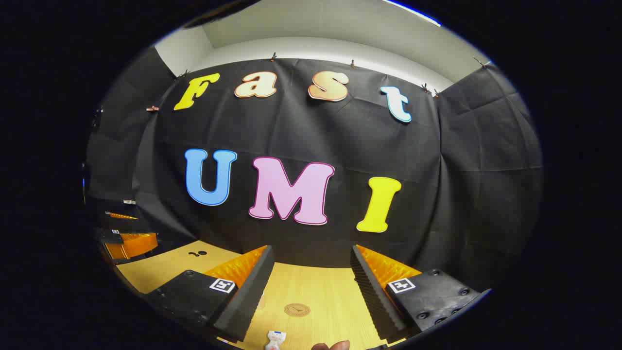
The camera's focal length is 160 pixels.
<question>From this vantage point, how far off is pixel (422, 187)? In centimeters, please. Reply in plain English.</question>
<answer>From the lens, pixel (422, 187) is about 67.0 cm away.</answer>
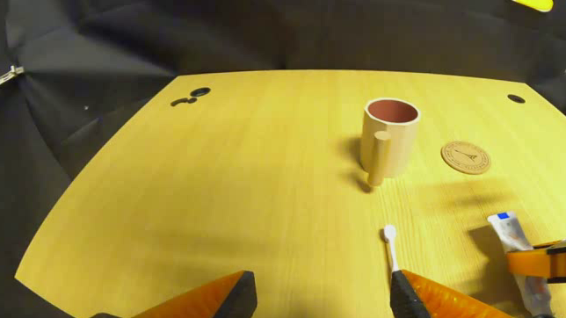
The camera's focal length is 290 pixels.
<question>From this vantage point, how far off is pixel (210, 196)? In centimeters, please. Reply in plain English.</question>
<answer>From the lens, pixel (210, 196) is about 39.2 cm away.</answer>
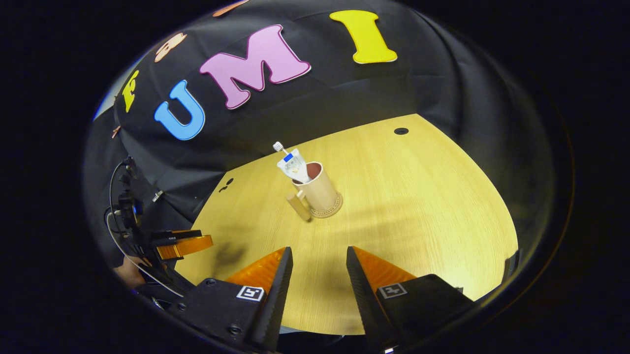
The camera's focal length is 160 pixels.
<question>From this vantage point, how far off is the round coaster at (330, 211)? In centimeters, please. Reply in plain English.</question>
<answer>From the lens, the round coaster at (330, 211) is about 35.3 cm away.</answer>
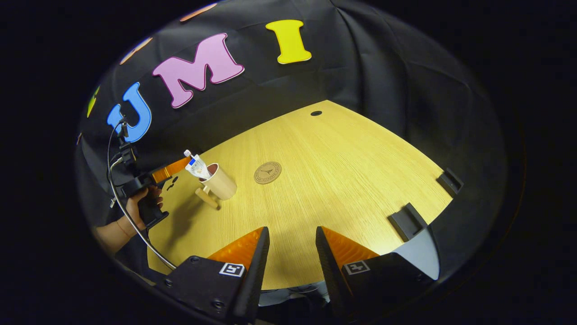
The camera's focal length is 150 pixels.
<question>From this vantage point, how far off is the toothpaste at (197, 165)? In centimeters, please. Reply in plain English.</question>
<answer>From the lens, the toothpaste at (197, 165) is about 31.7 cm away.</answer>
